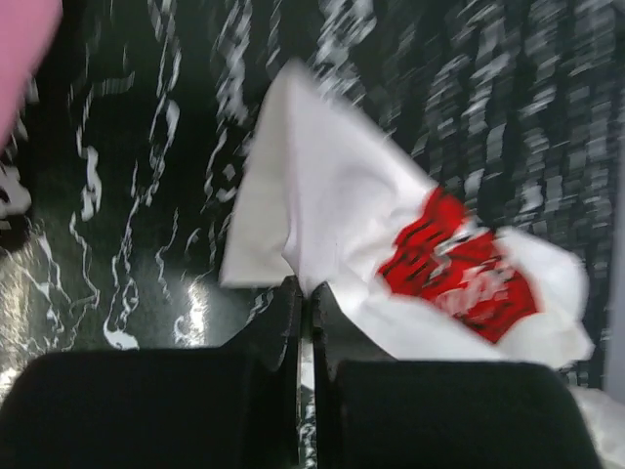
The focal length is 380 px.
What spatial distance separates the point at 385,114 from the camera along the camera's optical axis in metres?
0.42

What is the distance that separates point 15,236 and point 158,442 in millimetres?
320

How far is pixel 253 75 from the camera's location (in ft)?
1.15

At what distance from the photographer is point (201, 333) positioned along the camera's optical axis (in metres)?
0.34

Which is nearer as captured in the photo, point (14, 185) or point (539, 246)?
point (14, 185)

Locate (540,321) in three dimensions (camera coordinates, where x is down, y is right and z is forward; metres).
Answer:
(0.120, 0.324, 0.539)

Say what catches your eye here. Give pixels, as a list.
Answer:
- cloth (332,195)

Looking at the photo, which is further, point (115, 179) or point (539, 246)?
point (539, 246)

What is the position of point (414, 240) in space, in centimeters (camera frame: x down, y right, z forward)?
(0.3, 11.4, 43.4)

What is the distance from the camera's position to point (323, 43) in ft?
1.25

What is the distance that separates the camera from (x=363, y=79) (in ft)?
1.33

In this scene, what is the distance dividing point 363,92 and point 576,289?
18.15 inches

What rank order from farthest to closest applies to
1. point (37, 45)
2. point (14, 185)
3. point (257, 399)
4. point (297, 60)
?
point (297, 60)
point (14, 185)
point (37, 45)
point (257, 399)

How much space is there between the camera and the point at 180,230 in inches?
12.90

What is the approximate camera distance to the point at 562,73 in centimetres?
57.1

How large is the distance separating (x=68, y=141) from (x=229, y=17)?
17.3 centimetres

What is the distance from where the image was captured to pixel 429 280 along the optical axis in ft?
1.46

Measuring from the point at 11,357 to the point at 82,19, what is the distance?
0.849ft
